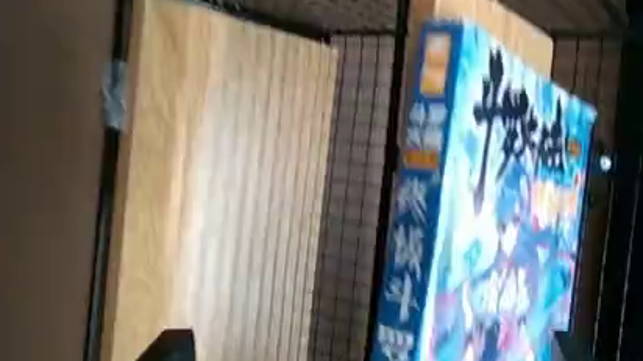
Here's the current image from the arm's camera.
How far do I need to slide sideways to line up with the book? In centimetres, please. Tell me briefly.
The arm's lateral step to align the jaws with the book is 2.9cm right.
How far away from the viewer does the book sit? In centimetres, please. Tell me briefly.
From the lens, the book is about 20.3cm away.
